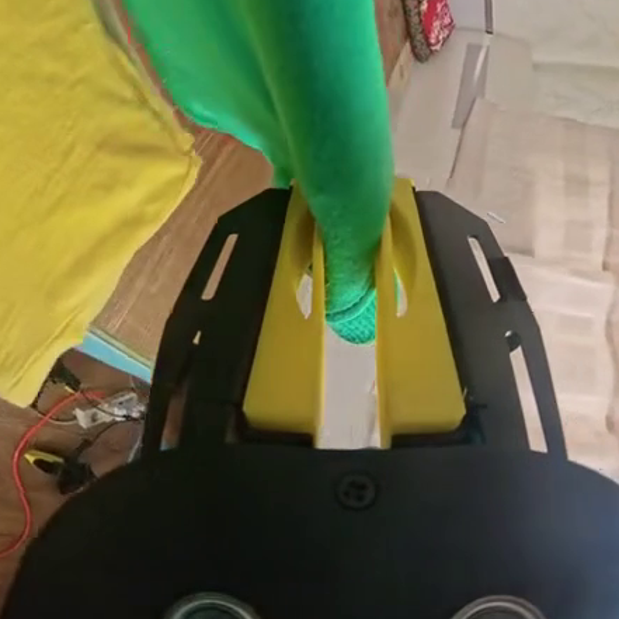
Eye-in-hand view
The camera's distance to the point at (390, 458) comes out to two inches.
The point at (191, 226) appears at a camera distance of twenty-three inches.
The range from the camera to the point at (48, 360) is ten inches.
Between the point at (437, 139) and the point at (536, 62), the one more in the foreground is the point at (437, 139).
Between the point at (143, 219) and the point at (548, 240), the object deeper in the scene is the point at (548, 240).
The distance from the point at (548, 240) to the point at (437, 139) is twenty-one inches.
